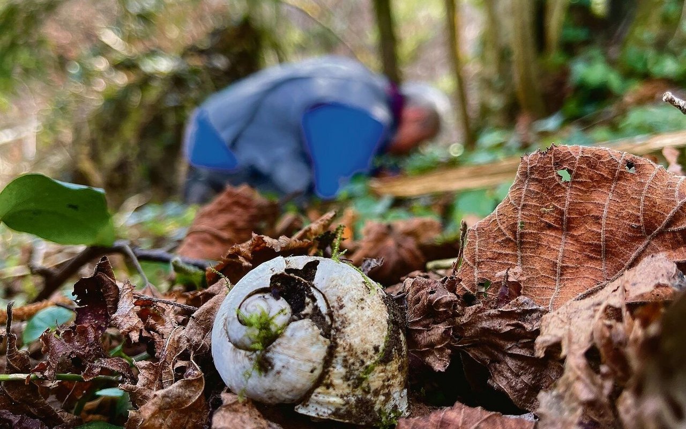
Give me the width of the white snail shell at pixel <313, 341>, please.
I'd say 0.038 metres.
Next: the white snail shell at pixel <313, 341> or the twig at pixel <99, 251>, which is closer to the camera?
Pretty sure it's the white snail shell.
